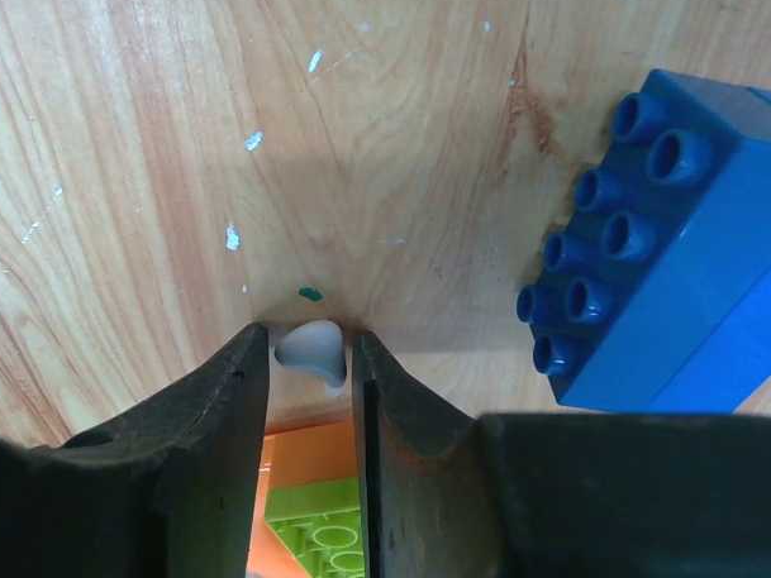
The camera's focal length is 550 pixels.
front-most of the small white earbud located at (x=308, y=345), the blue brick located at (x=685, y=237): the blue brick
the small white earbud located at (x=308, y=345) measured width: 0.7 inches
